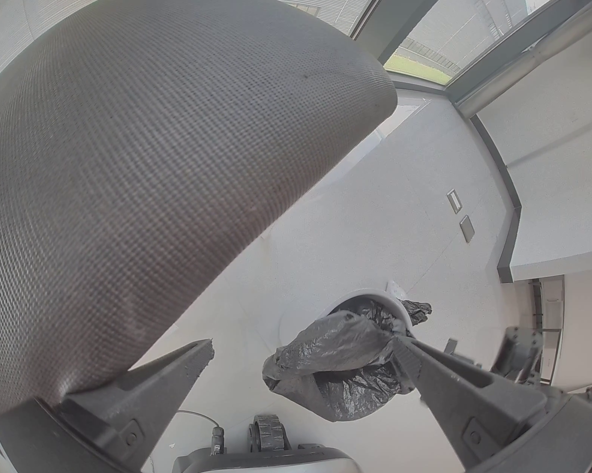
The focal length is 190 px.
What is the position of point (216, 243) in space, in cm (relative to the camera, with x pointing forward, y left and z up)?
(6.4, 2.7, -0.2)

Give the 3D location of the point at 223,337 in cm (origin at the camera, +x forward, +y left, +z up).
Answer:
(42.2, 17.7, -24.5)

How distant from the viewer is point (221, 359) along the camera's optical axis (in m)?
0.405

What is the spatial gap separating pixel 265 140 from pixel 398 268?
0.687 metres

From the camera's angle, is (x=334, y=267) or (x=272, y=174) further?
(x=334, y=267)

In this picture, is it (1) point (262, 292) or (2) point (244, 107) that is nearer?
(2) point (244, 107)

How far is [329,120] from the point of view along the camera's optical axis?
8.4cm

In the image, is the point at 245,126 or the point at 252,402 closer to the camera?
the point at 245,126

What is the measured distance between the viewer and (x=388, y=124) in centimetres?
81.7

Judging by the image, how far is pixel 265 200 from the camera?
0.072 m

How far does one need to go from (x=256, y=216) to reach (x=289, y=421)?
61.8 centimetres

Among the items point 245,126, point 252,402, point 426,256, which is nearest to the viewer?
point 245,126

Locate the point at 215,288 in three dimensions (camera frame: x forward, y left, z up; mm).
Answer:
(453, 201, -127)

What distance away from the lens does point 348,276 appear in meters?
0.560

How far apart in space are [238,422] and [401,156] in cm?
113.3

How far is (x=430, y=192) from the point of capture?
792mm

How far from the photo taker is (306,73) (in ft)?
0.260

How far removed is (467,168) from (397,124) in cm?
71.0

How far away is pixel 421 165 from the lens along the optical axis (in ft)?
2.694

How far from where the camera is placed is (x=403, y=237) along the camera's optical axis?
0.664 meters

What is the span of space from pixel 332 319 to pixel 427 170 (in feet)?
3.169

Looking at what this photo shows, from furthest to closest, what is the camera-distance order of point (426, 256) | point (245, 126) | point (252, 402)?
point (426, 256)
point (252, 402)
point (245, 126)

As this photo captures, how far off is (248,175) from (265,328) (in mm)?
470
